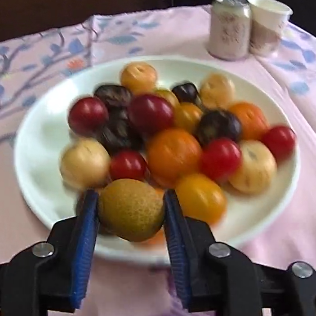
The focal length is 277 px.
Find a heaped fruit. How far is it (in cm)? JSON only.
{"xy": [174, 153], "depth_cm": 20.4}
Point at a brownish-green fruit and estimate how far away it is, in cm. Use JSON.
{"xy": [131, 209], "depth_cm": 10.5}
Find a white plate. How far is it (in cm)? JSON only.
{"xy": [38, 175], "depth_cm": 22.1}
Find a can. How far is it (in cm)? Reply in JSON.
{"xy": [228, 27], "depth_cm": 36.3}
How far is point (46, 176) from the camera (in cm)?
22.9
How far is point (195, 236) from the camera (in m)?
0.088
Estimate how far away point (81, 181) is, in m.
0.207
